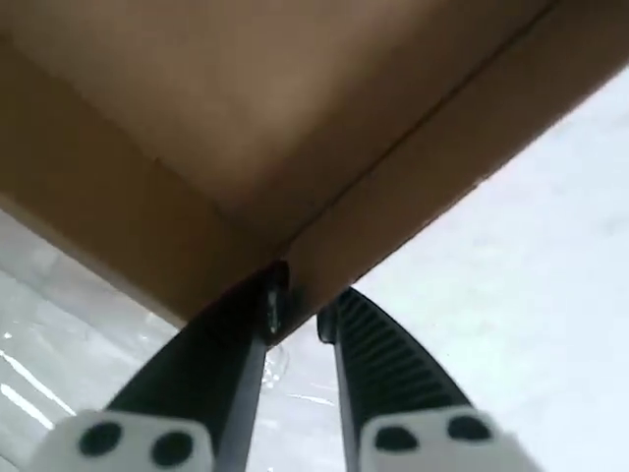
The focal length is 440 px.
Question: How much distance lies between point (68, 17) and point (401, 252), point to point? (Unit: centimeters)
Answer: 13.4 cm

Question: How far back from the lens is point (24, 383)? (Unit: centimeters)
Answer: 20.3 cm

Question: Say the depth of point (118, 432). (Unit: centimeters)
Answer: 7.4 cm

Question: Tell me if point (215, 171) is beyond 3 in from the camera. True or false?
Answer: True

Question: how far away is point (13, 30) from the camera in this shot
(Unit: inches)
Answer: 5.5 in

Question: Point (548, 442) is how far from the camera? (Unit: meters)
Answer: 0.199 m

